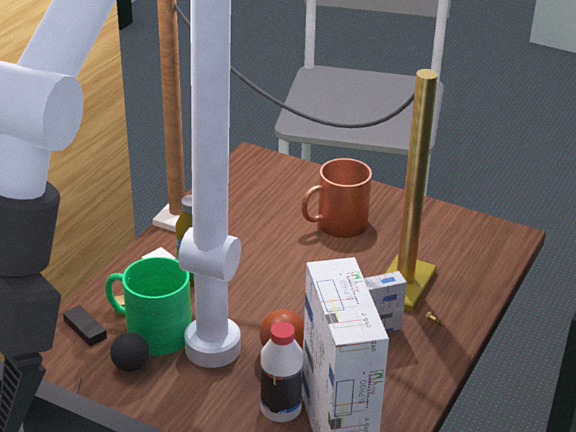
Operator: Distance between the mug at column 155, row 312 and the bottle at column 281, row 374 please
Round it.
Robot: 0.2 m
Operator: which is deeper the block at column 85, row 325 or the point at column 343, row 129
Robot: the point at column 343, row 129
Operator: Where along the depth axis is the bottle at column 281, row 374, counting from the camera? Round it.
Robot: 1.3 m
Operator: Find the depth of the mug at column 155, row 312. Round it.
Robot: 1.4 m
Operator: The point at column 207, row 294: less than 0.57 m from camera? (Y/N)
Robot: N
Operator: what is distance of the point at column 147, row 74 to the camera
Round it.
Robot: 4.1 m
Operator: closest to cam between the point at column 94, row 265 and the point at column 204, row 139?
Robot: the point at column 204, row 139
